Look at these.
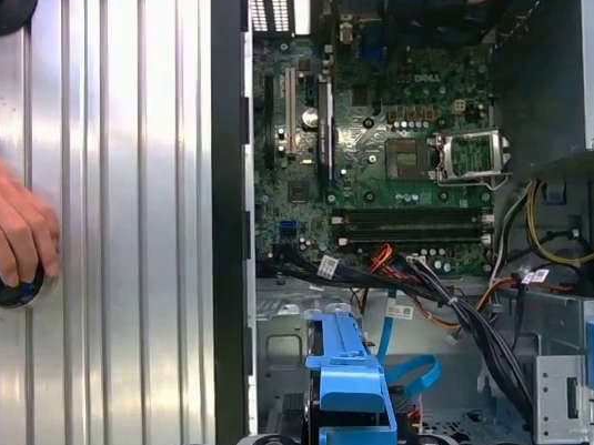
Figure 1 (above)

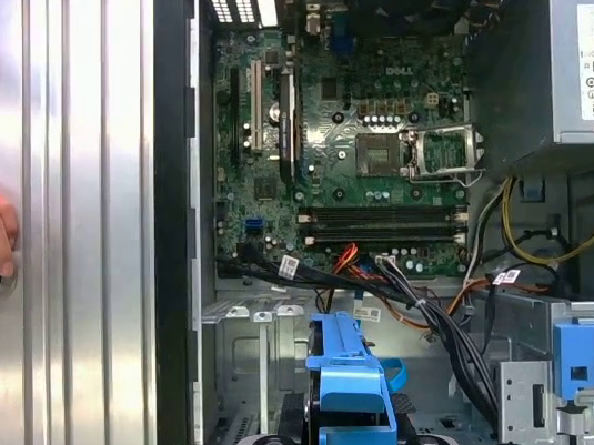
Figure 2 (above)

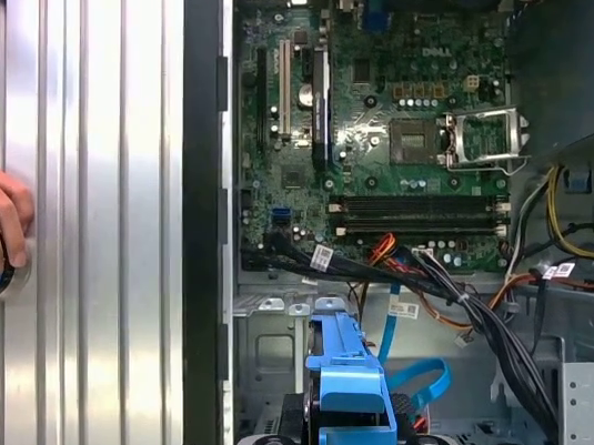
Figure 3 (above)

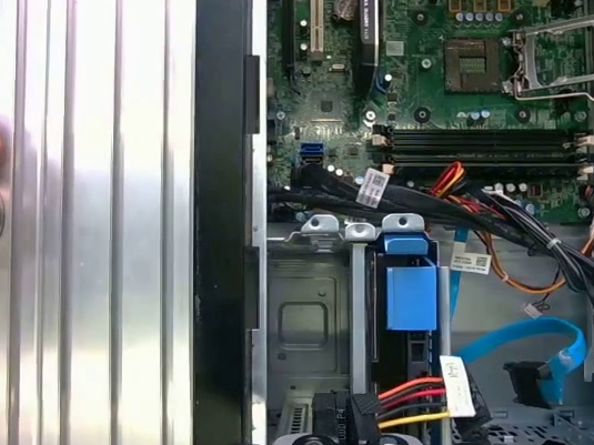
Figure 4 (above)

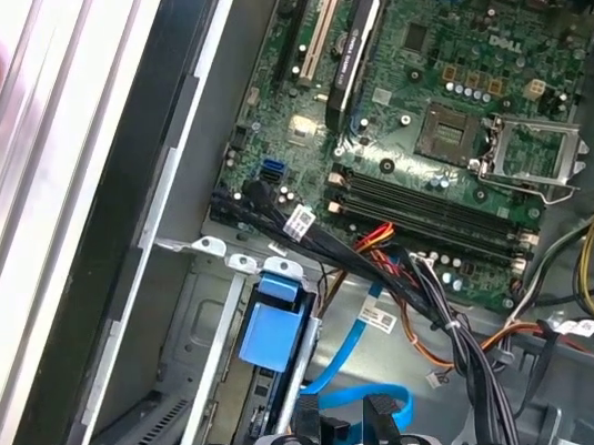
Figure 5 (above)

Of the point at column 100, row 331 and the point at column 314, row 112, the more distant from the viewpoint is the point at column 314, row 112.
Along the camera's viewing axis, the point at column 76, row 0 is 38.0 cm out.
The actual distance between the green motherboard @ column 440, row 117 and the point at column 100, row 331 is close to 27.8 cm.
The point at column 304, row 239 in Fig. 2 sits 40.7 cm from the camera.
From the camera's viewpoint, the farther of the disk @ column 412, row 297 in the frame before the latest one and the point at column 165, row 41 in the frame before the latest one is the point at column 165, row 41 in the frame before the latest one.
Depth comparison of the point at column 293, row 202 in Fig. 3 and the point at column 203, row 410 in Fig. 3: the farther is the point at column 293, row 202 in Fig. 3.
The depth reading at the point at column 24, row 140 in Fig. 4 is 35.9 cm.
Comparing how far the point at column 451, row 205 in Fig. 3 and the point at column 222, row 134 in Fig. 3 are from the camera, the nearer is the point at column 222, row 134 in Fig. 3.
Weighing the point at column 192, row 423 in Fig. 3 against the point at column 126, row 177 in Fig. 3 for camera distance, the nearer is the point at column 192, row 423 in Fig. 3.
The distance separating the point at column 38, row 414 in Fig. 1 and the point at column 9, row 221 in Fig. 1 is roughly 20.7 cm.
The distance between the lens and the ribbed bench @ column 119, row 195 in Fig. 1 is 46.8 cm.
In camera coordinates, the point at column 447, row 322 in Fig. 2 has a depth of 34.7 cm.
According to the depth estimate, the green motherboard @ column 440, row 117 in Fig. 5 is 33.9 cm from the camera.
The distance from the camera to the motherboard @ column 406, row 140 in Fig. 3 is 40.3 cm.
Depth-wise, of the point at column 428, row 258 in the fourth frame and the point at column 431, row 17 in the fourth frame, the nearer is the point at column 428, row 258 in the fourth frame.
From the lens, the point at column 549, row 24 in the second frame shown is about 29.6 cm away.
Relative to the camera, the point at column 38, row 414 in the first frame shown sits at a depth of 45.4 cm.
